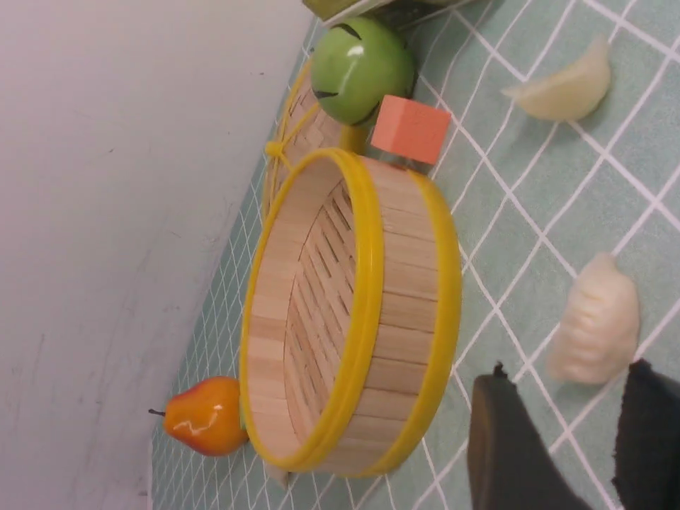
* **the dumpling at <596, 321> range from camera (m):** 0.26
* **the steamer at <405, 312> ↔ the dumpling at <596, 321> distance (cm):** 12
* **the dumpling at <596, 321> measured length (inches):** 2
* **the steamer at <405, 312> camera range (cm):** 36
